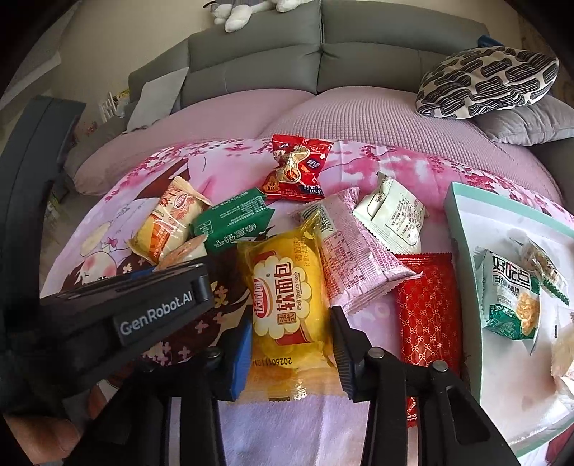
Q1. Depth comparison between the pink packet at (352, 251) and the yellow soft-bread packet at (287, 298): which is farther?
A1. The pink packet

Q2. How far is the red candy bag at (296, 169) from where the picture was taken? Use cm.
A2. 20.9 centimeters

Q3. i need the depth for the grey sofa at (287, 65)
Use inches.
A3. 26.0 inches

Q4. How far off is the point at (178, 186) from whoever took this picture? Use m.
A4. 0.205 meters

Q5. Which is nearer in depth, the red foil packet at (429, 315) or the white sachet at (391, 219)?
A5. The red foil packet

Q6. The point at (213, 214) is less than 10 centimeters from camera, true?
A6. No

